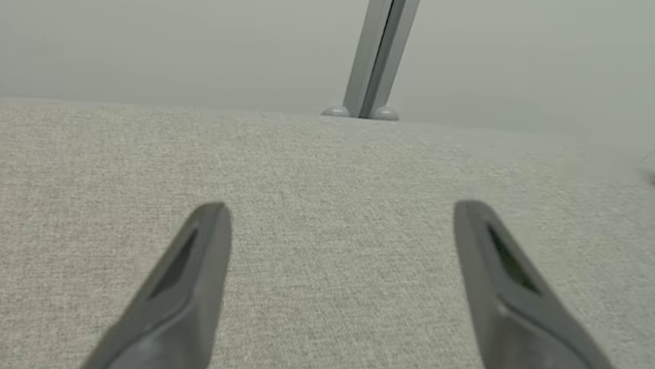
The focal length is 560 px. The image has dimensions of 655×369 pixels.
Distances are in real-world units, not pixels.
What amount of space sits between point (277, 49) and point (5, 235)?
45.1 centimetres

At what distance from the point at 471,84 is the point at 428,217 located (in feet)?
1.628

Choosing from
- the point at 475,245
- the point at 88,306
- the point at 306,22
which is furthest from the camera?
the point at 306,22

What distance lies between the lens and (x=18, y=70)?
56.1cm

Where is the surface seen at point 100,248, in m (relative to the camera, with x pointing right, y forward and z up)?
(-0.086, 0.218, -0.025)

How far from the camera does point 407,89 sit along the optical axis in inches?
28.21

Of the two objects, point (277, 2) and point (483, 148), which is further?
point (277, 2)

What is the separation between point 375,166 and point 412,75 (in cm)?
41.3

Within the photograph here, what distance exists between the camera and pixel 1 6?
52.5 cm

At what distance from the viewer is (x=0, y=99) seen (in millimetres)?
322

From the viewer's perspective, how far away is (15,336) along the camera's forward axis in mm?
178

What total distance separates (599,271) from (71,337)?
0.773 ft

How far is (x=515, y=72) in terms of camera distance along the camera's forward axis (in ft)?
2.430

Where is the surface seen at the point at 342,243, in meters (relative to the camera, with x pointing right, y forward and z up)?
(0.008, 0.248, -0.027)

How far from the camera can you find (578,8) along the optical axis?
2.321ft

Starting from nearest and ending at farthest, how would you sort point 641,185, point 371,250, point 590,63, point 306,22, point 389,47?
point 371,250 < point 641,185 < point 306,22 < point 389,47 < point 590,63

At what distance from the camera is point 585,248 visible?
0.946 feet

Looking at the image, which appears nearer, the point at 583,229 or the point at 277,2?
the point at 583,229

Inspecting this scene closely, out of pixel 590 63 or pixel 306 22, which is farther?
pixel 590 63

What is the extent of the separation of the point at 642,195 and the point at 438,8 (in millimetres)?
376

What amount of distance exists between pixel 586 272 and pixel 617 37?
0.604 metres

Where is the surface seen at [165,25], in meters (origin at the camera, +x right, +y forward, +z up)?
(-0.163, 0.577, 0.161)

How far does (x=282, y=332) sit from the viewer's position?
0.649 ft
